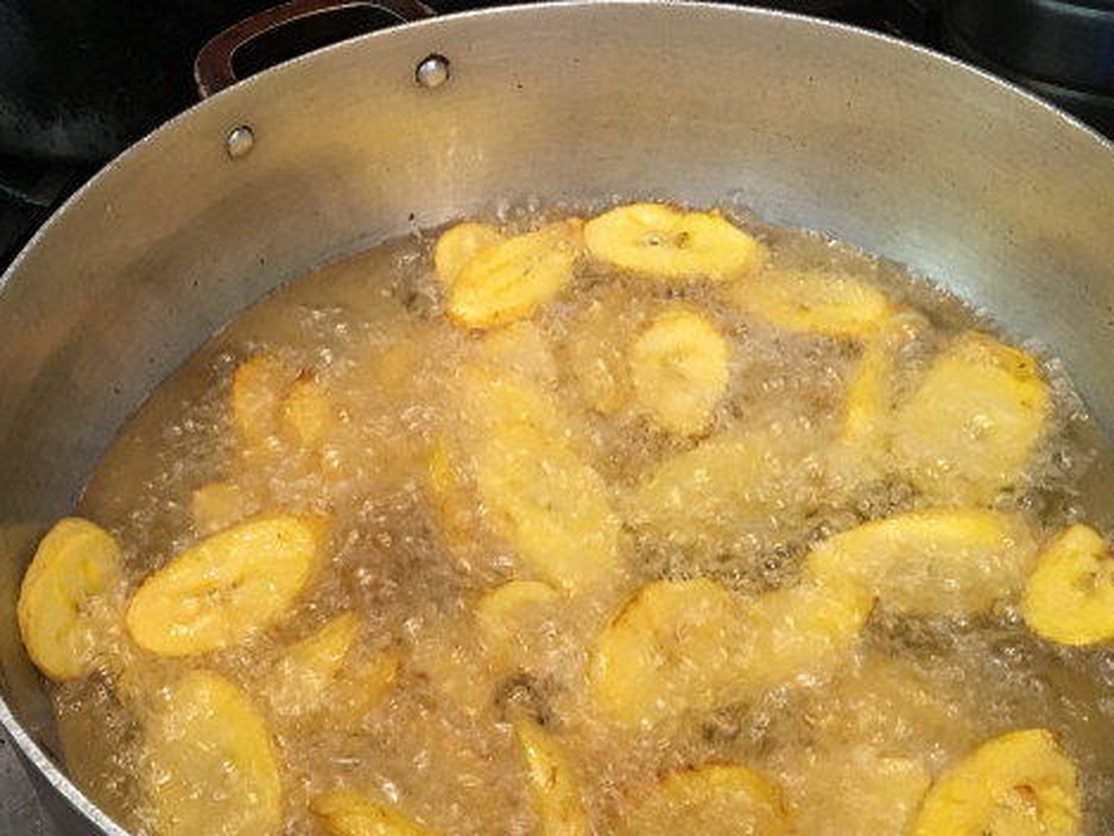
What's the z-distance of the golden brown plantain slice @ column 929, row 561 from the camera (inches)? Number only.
26.8
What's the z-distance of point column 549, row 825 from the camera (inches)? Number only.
23.8
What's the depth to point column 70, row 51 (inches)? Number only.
30.5
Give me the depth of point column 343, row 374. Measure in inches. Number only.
30.4
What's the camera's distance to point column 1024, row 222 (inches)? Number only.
30.7
